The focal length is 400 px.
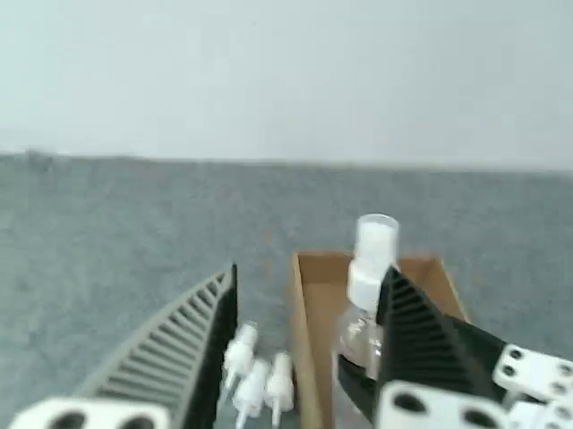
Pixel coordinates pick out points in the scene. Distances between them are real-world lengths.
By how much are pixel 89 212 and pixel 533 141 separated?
0.662 meters

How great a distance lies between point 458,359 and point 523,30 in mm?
564

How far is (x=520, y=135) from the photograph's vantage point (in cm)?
63.0

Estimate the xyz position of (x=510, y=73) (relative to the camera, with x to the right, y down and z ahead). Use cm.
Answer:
(30.7, -19.7, 55.2)

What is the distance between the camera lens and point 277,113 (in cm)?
58.6

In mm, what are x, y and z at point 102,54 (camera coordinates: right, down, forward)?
(-229, -205, 508)

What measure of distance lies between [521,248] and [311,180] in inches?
11.77

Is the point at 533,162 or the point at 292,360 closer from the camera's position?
the point at 292,360

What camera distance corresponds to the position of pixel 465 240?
0.544m

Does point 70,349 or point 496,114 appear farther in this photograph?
point 496,114

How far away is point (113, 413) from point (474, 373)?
2.78 inches

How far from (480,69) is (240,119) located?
33.6cm

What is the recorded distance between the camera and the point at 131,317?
1.393 feet

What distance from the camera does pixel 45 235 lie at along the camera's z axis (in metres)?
0.484

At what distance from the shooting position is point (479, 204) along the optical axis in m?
0.591

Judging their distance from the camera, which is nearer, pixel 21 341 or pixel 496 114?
pixel 21 341

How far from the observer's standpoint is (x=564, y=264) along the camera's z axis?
0.529m

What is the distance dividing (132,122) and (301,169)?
25.3cm

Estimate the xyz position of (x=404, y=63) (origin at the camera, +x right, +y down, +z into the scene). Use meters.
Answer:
(0.159, -0.207, 0.540)

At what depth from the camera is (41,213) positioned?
50.6cm

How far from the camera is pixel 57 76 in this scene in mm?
527
